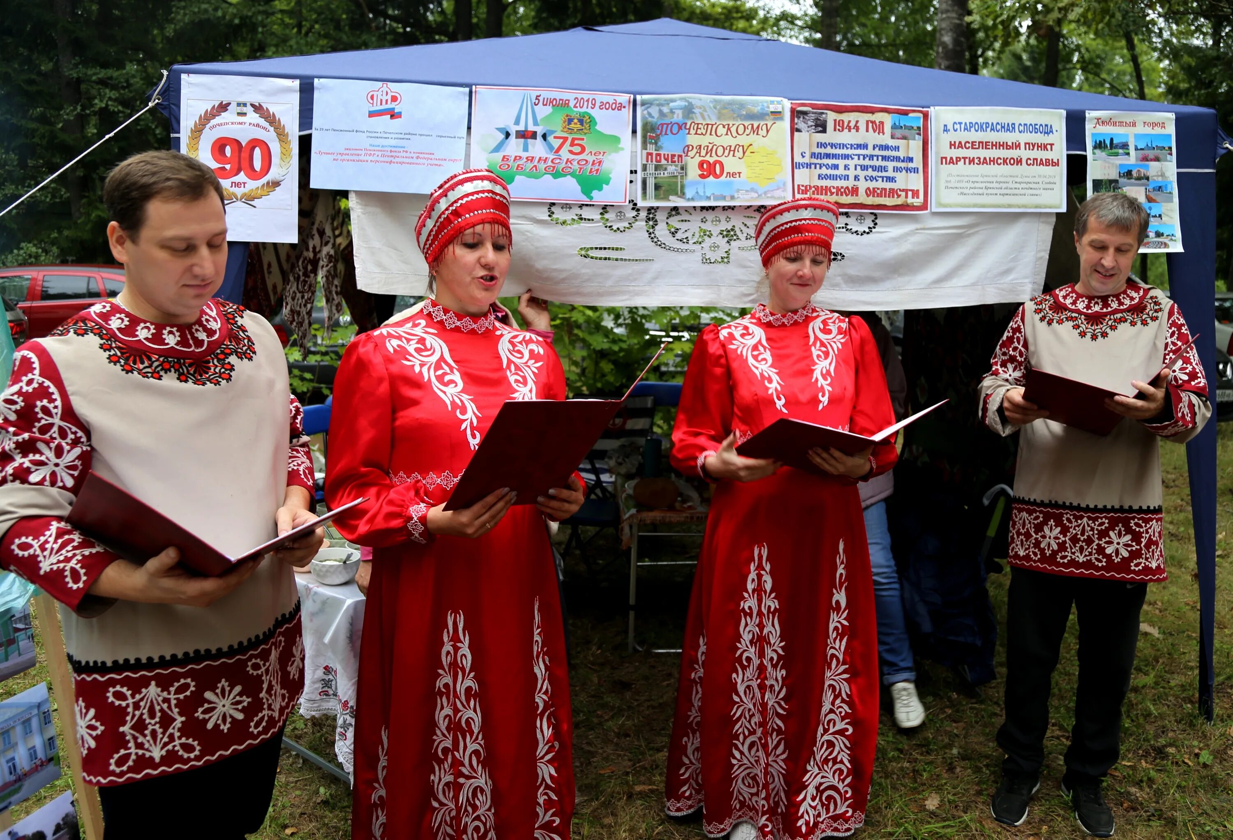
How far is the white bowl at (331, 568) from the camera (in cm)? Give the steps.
Opposite edges: (308, 565), (359, 565)
Actual size ≈ 16.9 cm
Apparent size = 359 − 308 = 51 px
Focal length ≈ 900 px
Depth = focal length × actual size ÷ apparent size = 900 × 16.9 ÷ 51 = 298.2 cm
